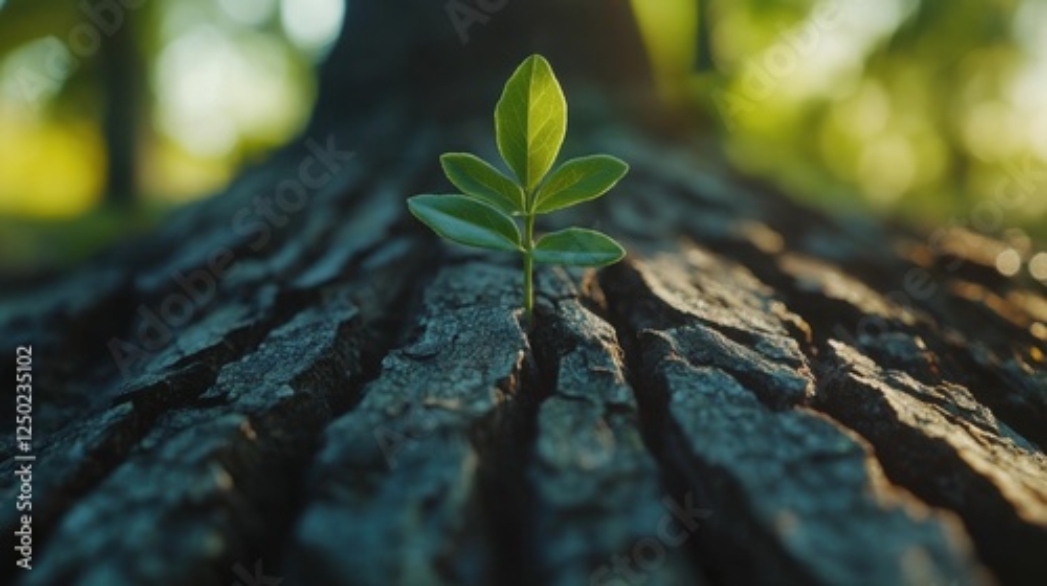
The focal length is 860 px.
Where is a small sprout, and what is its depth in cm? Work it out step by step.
Pixel: (524, 185)
Endpoints: (528, 323), (539, 55)
Size in pixels = √((539 − 528)² + (323 − 55)²) = 268 px
Actual size ≈ 8.0 cm
Distance from the camera = focal length × actual size ÷ size in pixels = 860 × 8.0 ÷ 268 = 25.7 cm
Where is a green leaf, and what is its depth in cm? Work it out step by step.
Pixel: (530, 120)
Endpoints: (528, 191), (535, 55)
Size in pixels = √((535 − 528)² + (191 − 55)²) = 136 px
Actual size ≈ 3.9 cm
Distance from the camera = focal length × actual size ÷ size in pixels = 860 × 3.9 ÷ 136 = 24.7 cm
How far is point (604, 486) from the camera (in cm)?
19.9
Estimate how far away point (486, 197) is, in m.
0.27
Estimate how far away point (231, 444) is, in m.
0.21
